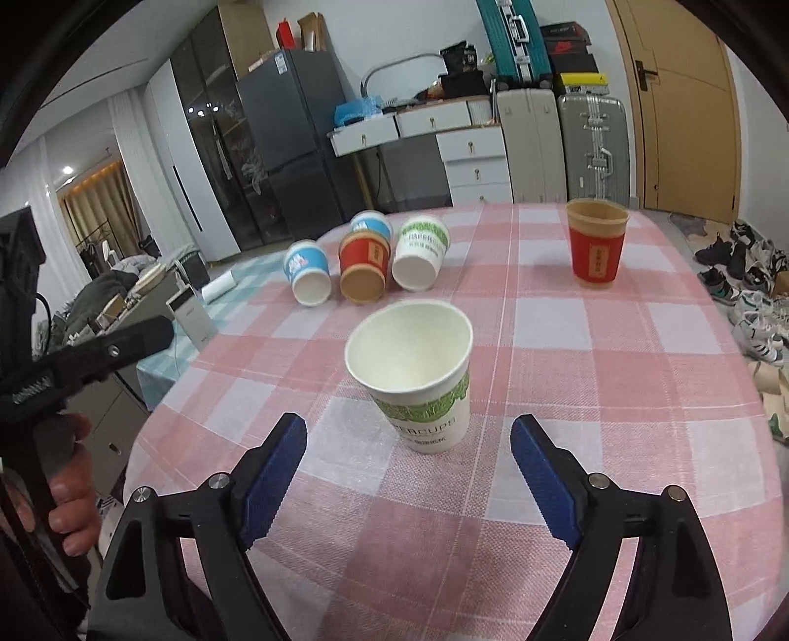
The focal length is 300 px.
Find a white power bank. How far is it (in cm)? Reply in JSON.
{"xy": [185, 305], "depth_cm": 53.4}
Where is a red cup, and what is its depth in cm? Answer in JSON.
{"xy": [598, 223], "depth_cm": 23.3}
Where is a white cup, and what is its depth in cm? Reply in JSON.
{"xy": [423, 243], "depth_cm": 34.3}
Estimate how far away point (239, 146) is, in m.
1.746
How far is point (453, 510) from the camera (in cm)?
16.5
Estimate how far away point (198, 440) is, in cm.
25.9
